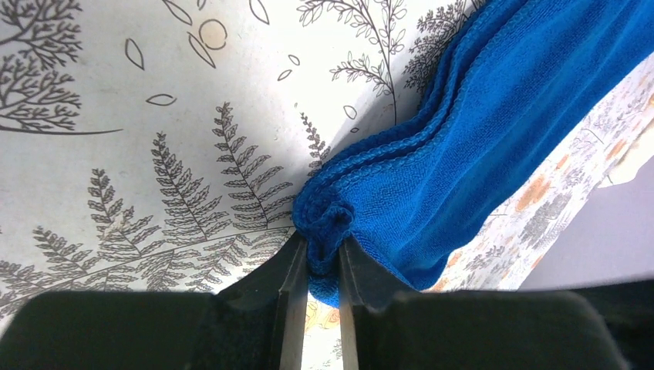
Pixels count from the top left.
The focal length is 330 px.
- measured depth of the spot at (417, 107) (inches): 6.0
- estimated depth of the spot at (489, 126) (inches): 6.8
- depth reading for the spot at (294, 95) (inches): 4.3
- true distance the blue towel at (478, 139) to the spot at (217, 41) (inches): 5.5
- distance from camera to the blue towel at (478, 139) (inches): 6.8
- more distant: the spot at (431, 35) or the spot at (217, 41): spot at (431, 35)
